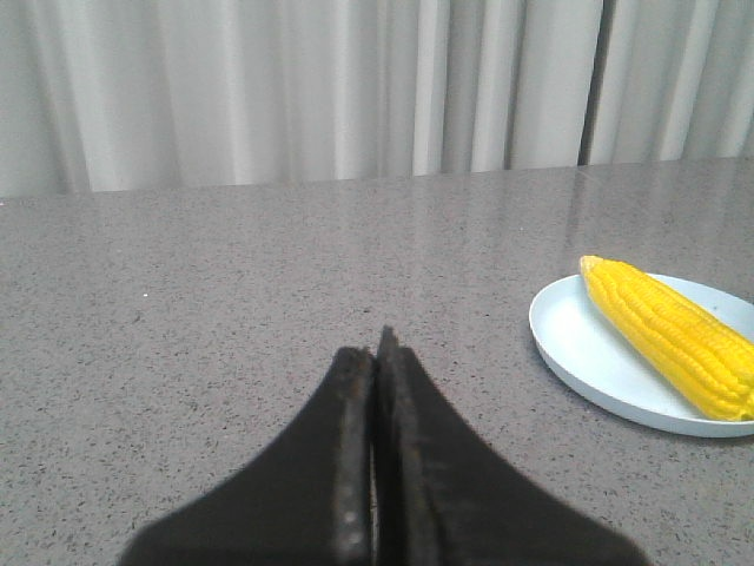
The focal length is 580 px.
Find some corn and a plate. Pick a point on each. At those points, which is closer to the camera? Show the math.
Corn: pixel (700, 354), depth ≈ 35.3 cm
Plate: pixel (580, 344), depth ≈ 42.2 cm
Compare the depths: 35.3 < 42.2
Answer: corn
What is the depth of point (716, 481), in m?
0.313
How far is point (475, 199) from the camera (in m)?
0.702
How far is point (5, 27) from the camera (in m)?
0.643
